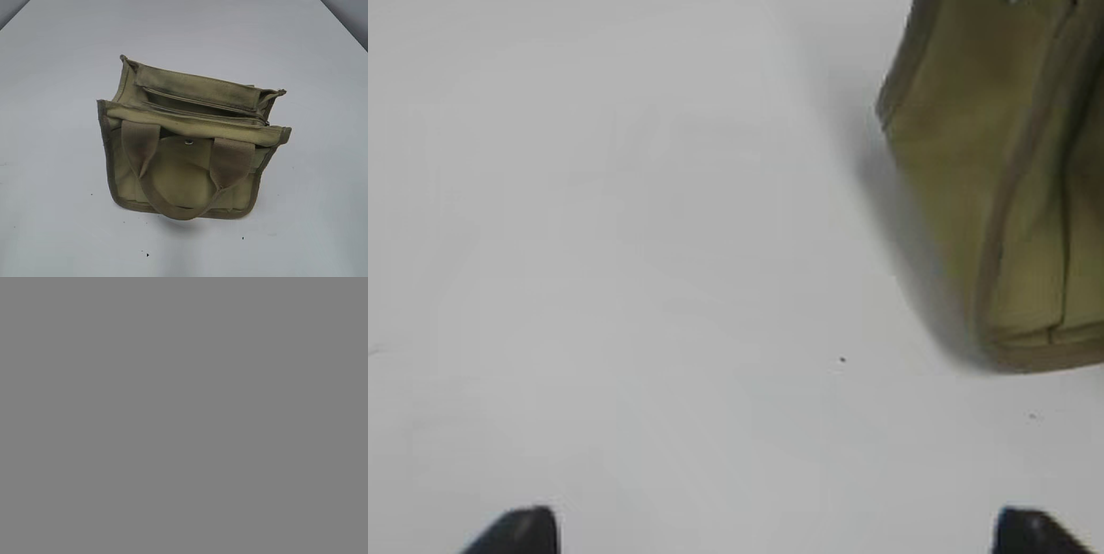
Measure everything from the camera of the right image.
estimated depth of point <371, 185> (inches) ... 19
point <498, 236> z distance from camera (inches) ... 18
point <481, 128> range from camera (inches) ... 20
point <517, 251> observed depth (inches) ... 18
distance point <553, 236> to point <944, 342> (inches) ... 7
